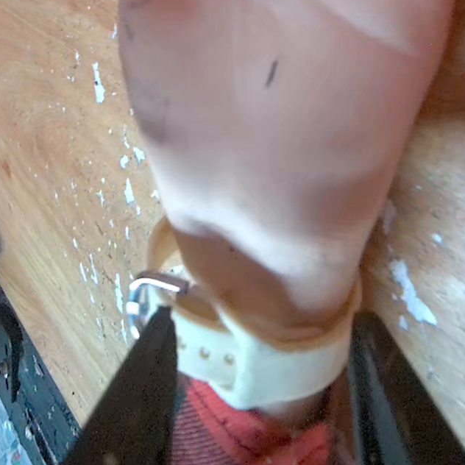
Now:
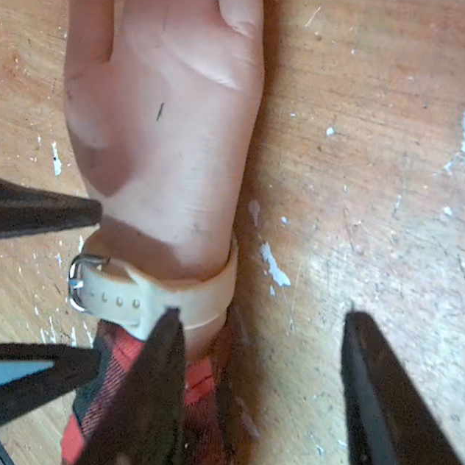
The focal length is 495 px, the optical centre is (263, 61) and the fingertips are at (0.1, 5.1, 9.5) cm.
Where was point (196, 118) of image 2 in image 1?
[336, 93]
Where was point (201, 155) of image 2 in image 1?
[340, 152]
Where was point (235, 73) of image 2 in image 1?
[410, 29]
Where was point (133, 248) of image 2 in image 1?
[223, 270]
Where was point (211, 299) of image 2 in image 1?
[333, 358]
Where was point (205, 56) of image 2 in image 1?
out of view
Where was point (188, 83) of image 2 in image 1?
[324, 35]
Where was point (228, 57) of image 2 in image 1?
[400, 0]
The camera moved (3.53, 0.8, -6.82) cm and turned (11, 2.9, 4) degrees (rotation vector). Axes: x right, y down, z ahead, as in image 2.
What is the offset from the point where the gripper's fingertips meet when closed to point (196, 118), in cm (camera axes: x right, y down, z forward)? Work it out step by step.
Same point in image 1: (336, 93)
Lens distortion: small
With the camera's turn undone = (336, 93) rotated by (-11, -2.9, -4) degrees = (318, 186)
Shift in x = 318 − 196 = 122 px
Pixels from centre = 318 − 263 = 55 px
Depth = (focal length × move right − pixels from centre × move ahead) / shift = (495 × 3.53 − 55 × (-6.82)) / 122 = (1747.35 − (-375.1)) / 122 = 2122.45 / 122 = 17.4 cm
Right of the camera = (x − centre x) × depth / focal length = (196 − 263) × 17.4 / 495 = -2.4 cm
Down from the camera = (y − centre y) × depth / focal length = (118 − 61) × 17.4 / 495 = 2.0 cm
Offset = (right, down, depth) − fingertips = (-2.4, 2.0, 17.4) − (0.1, 5.1, 9.5) = (-2.5, -3.1, 7.9) cm
Between the fingers? no
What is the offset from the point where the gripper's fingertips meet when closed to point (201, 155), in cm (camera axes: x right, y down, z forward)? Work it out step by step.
Same point in image 1: (340, 152)
Lens distortion: small
With the camera's turn undone = (340, 152) rotated by (-11, -2.9, -4) degrees = (328, 249)
Shift in x = 328 − 201 = 127 px
Pixels from centre = 328 − 263 = 65 px
Depth = (focal length × move right − pixels from centre × move ahead) / shift = (495 × 3.53 − 65 × (-6.82)) / 127 = (1747.35 − (-443.3)) / 127 = 2190.65 / 127 = 17.2 cm
Right of the camera ≈ -2.2 cm
Down from the camera ≈ 3.0 cm
Offset = (right, down, depth) − fingertips = (-2.2, 3.0, 17.2) − (0.1, 5.1, 9.5) = (-2.3, -2.1, 7.7) cm
Between the fingers? no
